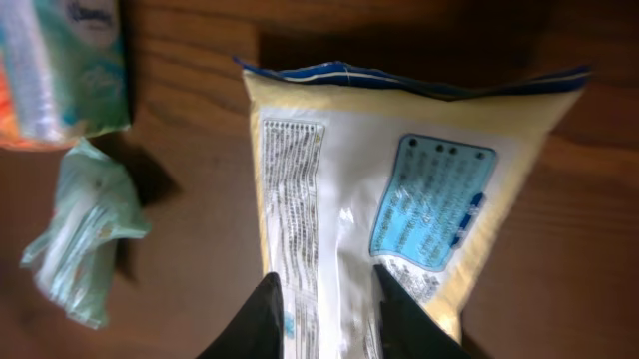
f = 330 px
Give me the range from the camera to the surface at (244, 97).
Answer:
18 cm
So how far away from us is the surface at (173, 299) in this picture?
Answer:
24 cm
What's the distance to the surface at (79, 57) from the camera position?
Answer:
16 cm
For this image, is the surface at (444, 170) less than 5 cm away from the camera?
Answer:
no
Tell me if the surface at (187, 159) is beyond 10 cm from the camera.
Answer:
yes
